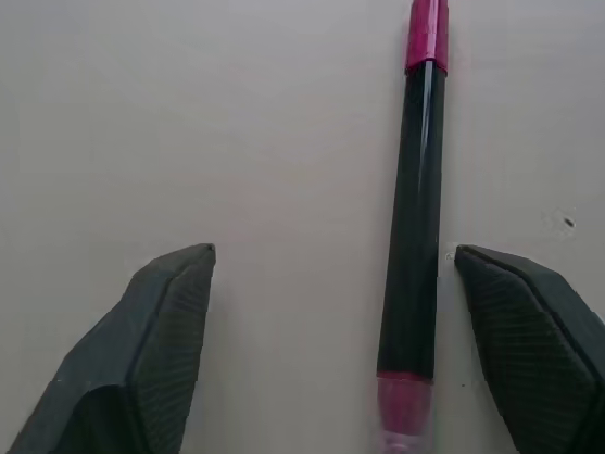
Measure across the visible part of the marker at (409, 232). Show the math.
Real size ≈ 1.1 cm
Edges: (391, 232), (439, 234)
Size in pixels = √((439 − 391)² + (234 − 232)²) = 48 px
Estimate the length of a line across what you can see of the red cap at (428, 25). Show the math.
Real size ≈ 1.0 cm
Edges: (409, 25), (447, 26)
Size in pixels = √((447 − 409)² + (26 − 25)²) = 38 px
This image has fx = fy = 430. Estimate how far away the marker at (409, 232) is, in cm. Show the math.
Distance from the camera = focal length × real size / size in pixels = 430 × 1.1 / 48 = 9.9 cm
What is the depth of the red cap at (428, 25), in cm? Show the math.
Distance from the camera = focal length × real size / size in pixels = 430 × 1.0 / 38 = 11.3 cm
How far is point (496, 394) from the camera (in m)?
0.081
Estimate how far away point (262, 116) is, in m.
0.122
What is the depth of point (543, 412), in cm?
6.7
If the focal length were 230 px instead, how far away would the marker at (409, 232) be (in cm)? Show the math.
Distance from the camera = focal length × real size / size in pixels = 230 × 1.1 / 48 = 5.3 cm
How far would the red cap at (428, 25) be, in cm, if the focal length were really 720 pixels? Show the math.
Distance from the camera = focal length × real size / size in pixels = 720 × 1.0 / 38 = 18.9 cm
